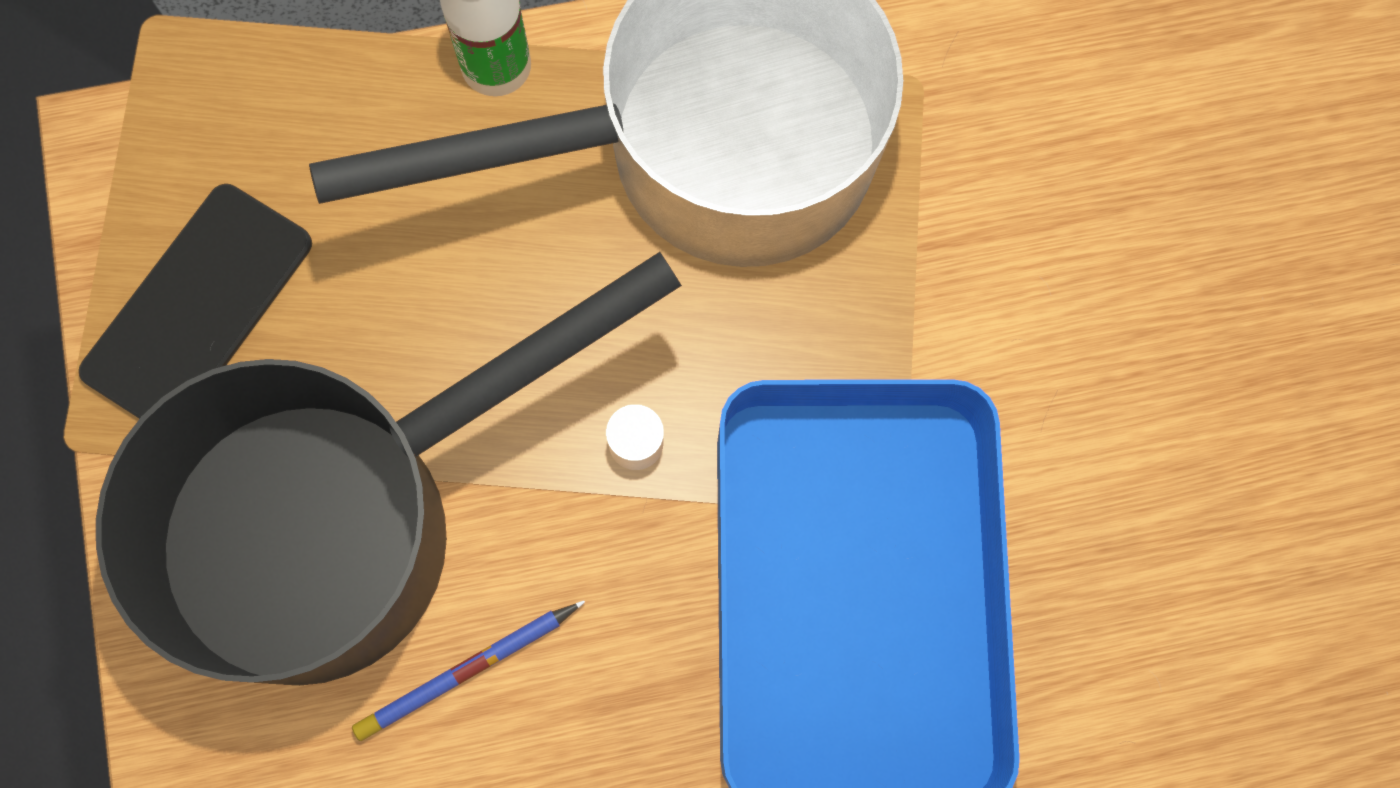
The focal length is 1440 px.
- Depth of the pot at (705,125) from the viewer in centimetres? Answer in a sentence.
- From the viewpoint of this photo, the pot at (705,125) is 90.8 centimeters away.
- Tell me the distance from the camera to the bin at (864,587). (Unit: centimetres) Answer in a sentence.
- From the lens, the bin at (864,587) is about 84.0 centimeters away.
- Please tell me the depth of the phone at (197,300) as seen from the camera. (Unit: centimetres) Answer in a sentence.
- Looking through the camera, the phone at (197,300) is about 87.0 centimeters away.
- Looking at this photo, what's the depth of the pen at (462,672) in centimetres? Answer in a sentence.
- In camera coordinates, the pen at (462,672) has a depth of 81.9 centimeters.
- Tell me the distance from the camera to the spot at pixel (1255,128). (Unit: centimetres) Answer in a sentence.
- The picture puts the spot at pixel (1255,128) at a depth of 92.0 centimeters.
